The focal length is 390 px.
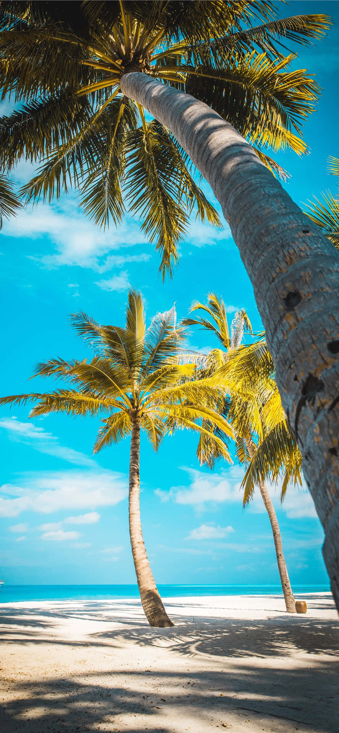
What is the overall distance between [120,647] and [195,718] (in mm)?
3949

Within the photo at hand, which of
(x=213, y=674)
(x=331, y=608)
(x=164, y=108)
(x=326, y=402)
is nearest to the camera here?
(x=326, y=402)

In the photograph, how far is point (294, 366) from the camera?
113 cm

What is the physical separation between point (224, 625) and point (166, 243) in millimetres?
8491

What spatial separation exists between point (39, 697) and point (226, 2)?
830 cm

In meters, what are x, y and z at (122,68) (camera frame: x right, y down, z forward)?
(-0.67, -4.27, 5.54)

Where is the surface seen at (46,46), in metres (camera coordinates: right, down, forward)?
(-1.62, -4.20, 5.07)

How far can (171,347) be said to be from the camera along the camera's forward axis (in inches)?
408

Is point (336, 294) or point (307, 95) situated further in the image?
point (307, 95)

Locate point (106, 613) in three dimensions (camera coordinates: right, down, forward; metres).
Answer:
(-2.21, 8.64, 13.54)

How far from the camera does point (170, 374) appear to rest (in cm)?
1024

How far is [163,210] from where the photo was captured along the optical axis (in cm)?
751

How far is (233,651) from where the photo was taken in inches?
226

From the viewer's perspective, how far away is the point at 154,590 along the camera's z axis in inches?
337

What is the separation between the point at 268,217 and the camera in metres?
1.62

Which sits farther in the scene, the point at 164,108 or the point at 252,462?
the point at 252,462

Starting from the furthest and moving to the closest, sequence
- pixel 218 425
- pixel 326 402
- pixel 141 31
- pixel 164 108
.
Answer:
1. pixel 218 425
2. pixel 141 31
3. pixel 164 108
4. pixel 326 402

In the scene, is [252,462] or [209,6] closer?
[209,6]

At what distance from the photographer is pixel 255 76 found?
550 centimetres

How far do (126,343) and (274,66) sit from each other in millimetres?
6469

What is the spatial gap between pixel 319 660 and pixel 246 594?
4032cm

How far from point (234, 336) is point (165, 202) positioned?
8.60 meters

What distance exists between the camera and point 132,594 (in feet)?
182
